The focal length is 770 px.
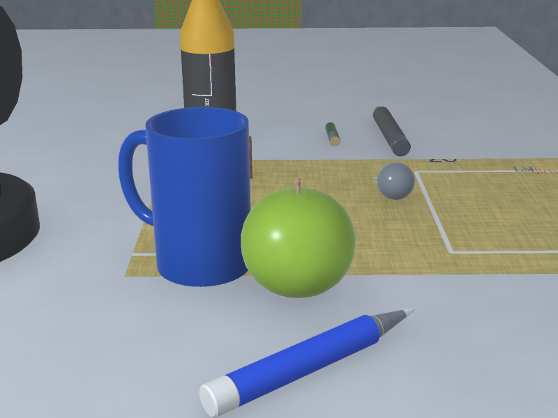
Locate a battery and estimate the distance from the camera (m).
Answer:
(333, 134), 0.764 m

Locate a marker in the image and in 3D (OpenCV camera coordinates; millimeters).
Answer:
(295, 362), at (9, 83, 415)

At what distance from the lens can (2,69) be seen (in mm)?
531

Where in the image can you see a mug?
[194,191]

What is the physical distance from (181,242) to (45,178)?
0.790ft

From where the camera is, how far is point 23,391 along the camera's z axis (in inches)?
16.41

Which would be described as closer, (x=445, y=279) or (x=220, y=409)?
(x=220, y=409)

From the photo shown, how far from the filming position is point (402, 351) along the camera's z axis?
1.472 feet

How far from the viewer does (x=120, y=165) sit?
1.788ft

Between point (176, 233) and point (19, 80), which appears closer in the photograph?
point (176, 233)

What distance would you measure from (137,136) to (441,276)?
0.751ft

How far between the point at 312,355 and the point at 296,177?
0.289 m

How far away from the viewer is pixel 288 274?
468mm

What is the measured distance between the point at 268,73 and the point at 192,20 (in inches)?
11.55

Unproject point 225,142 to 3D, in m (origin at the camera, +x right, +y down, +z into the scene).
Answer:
(-0.033, -0.041, 0.480)

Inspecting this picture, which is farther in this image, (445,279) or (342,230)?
(445,279)

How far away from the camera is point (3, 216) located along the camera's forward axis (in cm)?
54.0

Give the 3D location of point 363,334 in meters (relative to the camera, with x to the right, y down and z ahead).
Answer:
(0.048, 0.072, 0.440)

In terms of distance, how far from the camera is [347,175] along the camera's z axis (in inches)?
27.26

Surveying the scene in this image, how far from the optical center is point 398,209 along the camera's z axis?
2.053ft
